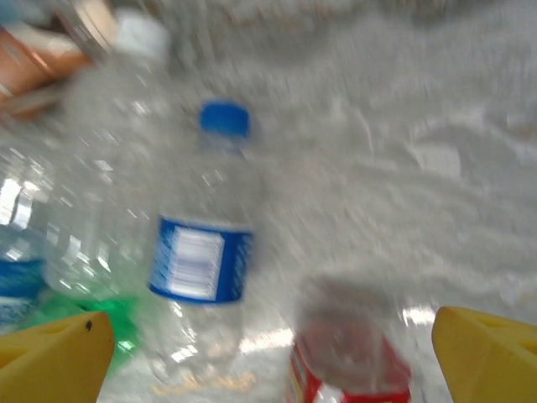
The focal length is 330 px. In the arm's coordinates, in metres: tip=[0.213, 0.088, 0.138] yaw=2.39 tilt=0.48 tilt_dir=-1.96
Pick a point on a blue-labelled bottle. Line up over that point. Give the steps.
Blue-labelled bottle: pixel (201, 252)
Spot straight below the gripper: (305, 255)
Gap right in the image ≈ -0.050 m
Gap up in the image ≈ 0.009 m
Image right, in the arm's axes = (cos(yaw), sin(yaw)) = (cos(2.39), sin(2.39)) = (-0.731, 0.683)
Image up, in the arm's axes = (-sin(yaw), cos(yaw)) = (-0.683, -0.731)
Move = gap right × image right + gap up × image up = -0.050 × (-0.731, 0.683) + 0.009 × (-0.683, -0.731) = (0.030, -0.041) m
Target = tip + move = (0.213, 0.088) + (0.030, -0.041) = (0.243, 0.047) m
Distance to move = √(0.030² + (-0.041)²) = 0.051 m
Lined up before moving (within 0.02 m)? 0.051 ≥ 0.02, so no
